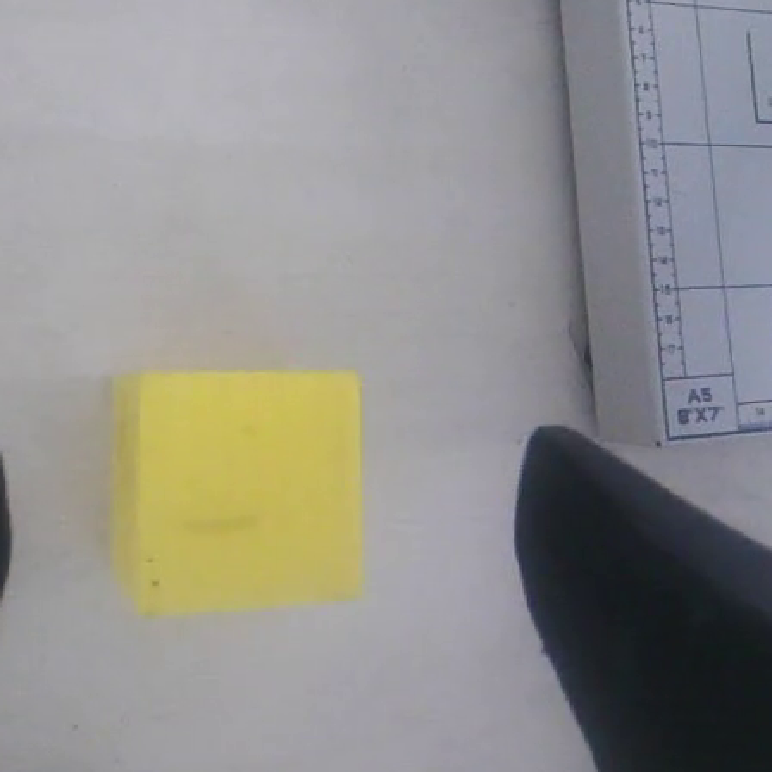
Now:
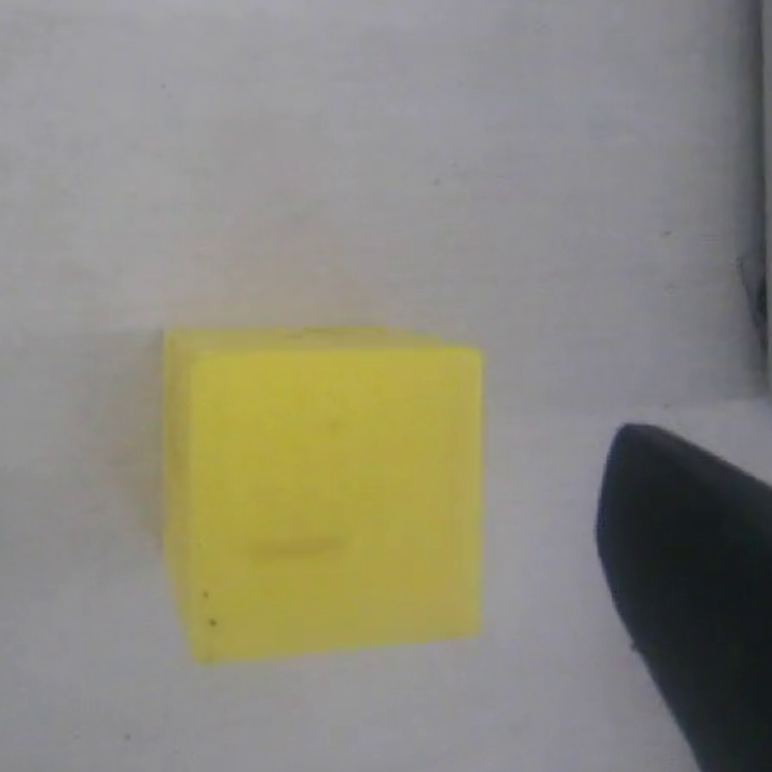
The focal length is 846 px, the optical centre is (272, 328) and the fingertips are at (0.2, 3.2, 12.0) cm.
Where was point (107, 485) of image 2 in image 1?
[65, 504]
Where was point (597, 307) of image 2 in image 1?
[458, 362]
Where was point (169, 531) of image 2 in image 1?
[117, 535]
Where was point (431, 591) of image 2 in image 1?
[324, 560]
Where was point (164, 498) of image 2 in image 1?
[112, 513]
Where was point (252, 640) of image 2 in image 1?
[186, 597]
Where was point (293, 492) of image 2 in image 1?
[217, 481]
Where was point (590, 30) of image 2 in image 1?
[444, 153]
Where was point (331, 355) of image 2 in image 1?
[244, 378]
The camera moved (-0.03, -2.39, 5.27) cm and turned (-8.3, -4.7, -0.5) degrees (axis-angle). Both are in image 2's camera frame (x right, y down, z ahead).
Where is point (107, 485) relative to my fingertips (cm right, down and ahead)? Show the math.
Same point in image 1: (65, 504)
Lens distortion: small
Without the rotation = (65, 504) rotated by (8.3, 4.7, 0.5) degrees = (140, 376)
Disparity in y = 376 - 485 = -109 px
Pixels from centre = 376 - 328 = 48 px
Depth = (focal length * move down - pixels from centre * move ahead) / disparity = (846 * (-2.39) - 48 * 5.27) / (-109) = (-2021.94 - 252.96) / (-109) = -2274.9 / (-109) = 20.9 cm
Right of the camera = (x - centre x) * depth / focal length = (107 - 272) * 20.9 / 846 = -4.1 cm
Down from the camera = (y - centre y) * depth / focal length = (485 - 328) * 20.9 / 846 = 3.9 cm
Offset = (right, down, depth) - fingertips = (-4.1, 3.9, 20.9) - (0.2, 3.2, 12.0) = (-4.3, 0.7, 8.9) cm
Between the fingers? no
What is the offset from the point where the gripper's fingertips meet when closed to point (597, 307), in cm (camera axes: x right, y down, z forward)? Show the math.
Same point in image 1: (458, 362)
Lens distortion: small
Without the rotation = (458, 362) rotated by (8.3, 4.7, 0.5) degrees = (534, 240)
Disparity in y = 240 - 307 = -67 px
Pixels from centre = 240 - 328 = -88 px
Depth = (focal length * move down - pixels from centre * move ahead) / disparity = (846 * (-2.39) - (-88) * 5.27) / (-67) = (-2021.94 - (-463.76)) / (-67) = -1558.18 / (-67) = 23.3 cm
Right of the camera = (x - centre x) * depth / focal length = (597 - 272) * 23.3 / 846 = 9.0 cm
Down from the camera = (y - centre y) * depth / focal length = (307 - 328) * 23.3 / 846 = -0.6 cm
Offset = (right, down, depth) - fingertips = (9.0, -0.6, 23.3) - (0.2, 3.2, 12.0) = (8.8, -3.8, 11.3) cm
Between the fingers? no
